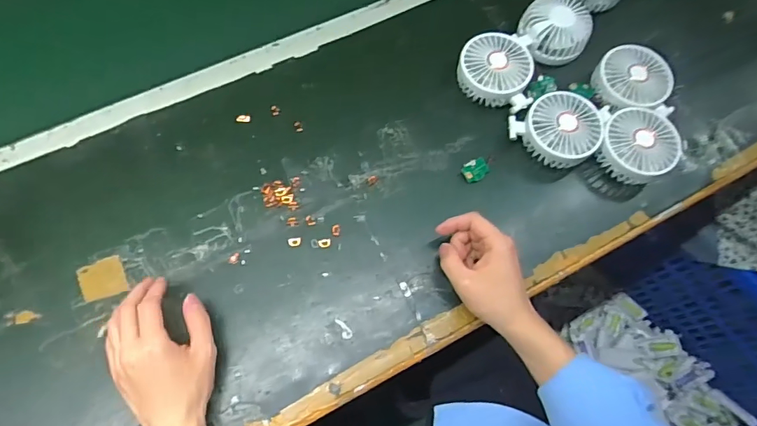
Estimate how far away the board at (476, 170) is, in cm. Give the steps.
Edges: (463, 177), (487, 162)
True size ≈ 3.3 cm
Size in the image = sqrt((487 - 463)^2 + (177 - 162)^2) = 28 px
Focal length ≈ 470 px
Distance from the camera = focal length * true size / size in the image = 470 * 3.3 / 28 = 55.4 cm
